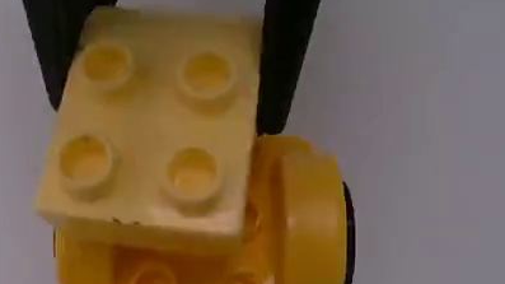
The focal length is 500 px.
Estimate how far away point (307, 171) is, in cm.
9.6
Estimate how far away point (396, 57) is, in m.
0.154
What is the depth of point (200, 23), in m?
0.086
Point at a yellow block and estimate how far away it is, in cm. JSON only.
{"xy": [150, 157], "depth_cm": 7.5}
